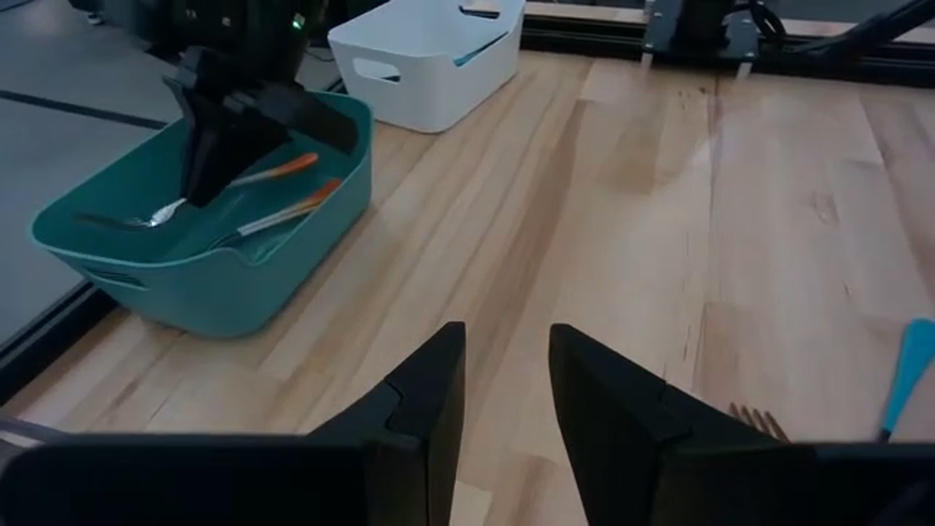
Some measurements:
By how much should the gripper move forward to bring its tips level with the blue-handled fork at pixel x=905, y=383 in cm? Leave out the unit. 12.8
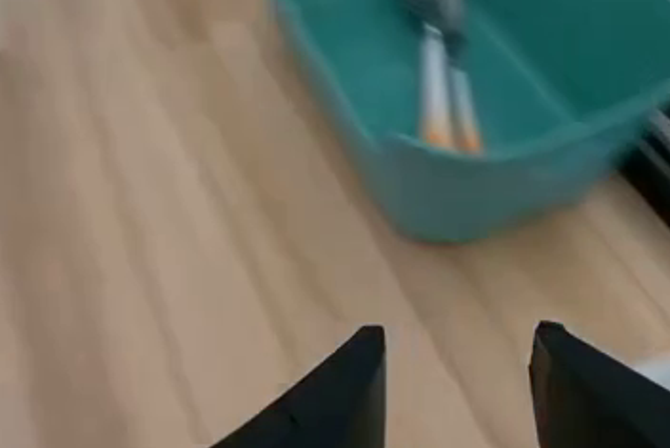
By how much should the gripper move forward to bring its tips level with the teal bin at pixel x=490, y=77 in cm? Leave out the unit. 24.4
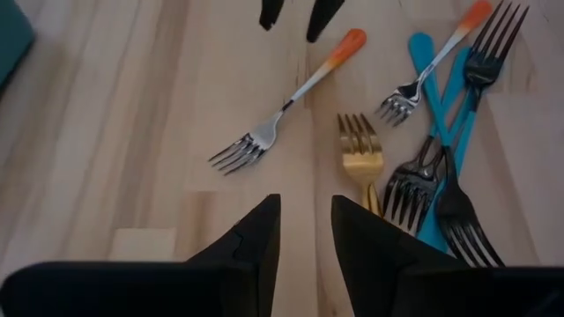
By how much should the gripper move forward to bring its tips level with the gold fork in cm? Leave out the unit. 8.0
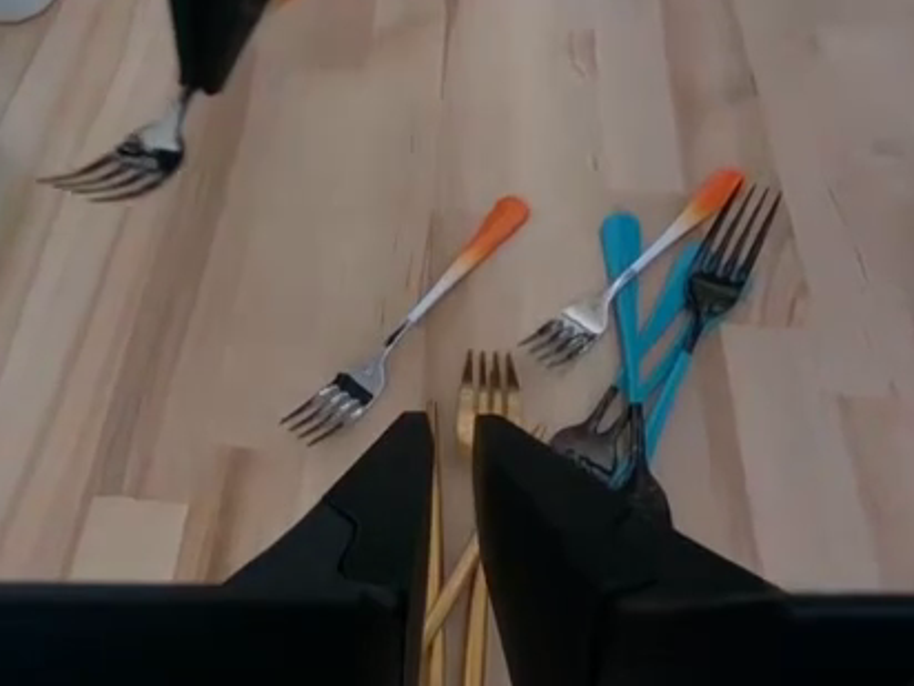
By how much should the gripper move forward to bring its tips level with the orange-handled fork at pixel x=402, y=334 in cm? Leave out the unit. 21.9
